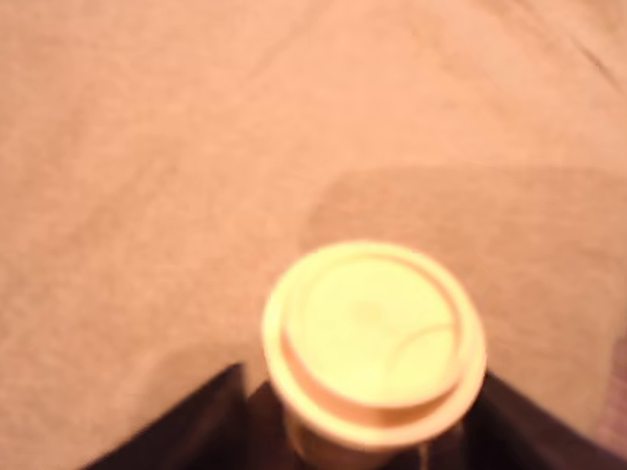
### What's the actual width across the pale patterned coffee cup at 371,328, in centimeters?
3.4 cm

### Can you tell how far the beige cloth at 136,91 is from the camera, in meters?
0.181 m

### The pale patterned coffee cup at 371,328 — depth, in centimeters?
10.2 cm

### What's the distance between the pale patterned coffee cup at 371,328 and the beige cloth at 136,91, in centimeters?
11.2 cm

